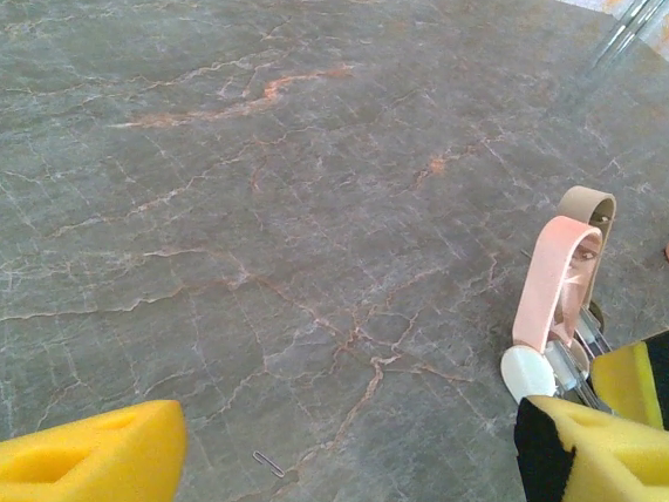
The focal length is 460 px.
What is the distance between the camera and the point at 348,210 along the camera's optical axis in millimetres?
241

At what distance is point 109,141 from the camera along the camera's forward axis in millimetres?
218

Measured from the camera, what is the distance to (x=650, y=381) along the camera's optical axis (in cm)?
14.0

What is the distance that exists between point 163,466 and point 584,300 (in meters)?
0.199

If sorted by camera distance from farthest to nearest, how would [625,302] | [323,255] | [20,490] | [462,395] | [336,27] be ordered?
[336,27]
[625,302]
[323,255]
[462,395]
[20,490]

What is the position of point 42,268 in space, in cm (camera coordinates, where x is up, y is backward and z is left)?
(-0.6, -17.0, 10.7)

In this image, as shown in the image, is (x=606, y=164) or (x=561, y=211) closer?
(x=561, y=211)

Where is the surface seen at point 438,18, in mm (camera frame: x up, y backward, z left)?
(233, -457, -105)

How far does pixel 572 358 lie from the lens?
198 millimetres

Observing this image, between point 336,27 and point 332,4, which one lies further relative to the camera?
point 332,4

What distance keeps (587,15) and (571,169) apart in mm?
462

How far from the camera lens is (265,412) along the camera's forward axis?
16.3 cm

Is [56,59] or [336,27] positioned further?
[336,27]

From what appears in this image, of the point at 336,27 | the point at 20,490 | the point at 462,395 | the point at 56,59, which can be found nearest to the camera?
the point at 20,490

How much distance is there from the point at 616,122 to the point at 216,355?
45.4 centimetres

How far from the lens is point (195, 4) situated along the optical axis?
32.0 centimetres

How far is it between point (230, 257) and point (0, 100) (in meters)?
0.130

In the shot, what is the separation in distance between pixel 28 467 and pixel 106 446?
1.3 centimetres

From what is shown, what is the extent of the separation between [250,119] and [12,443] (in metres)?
0.215

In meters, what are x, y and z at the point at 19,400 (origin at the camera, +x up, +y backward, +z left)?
(-0.046, -0.142, 0.096)

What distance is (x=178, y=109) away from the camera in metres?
0.247

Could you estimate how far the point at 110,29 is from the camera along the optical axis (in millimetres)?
270

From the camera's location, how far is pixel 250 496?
14.5 centimetres
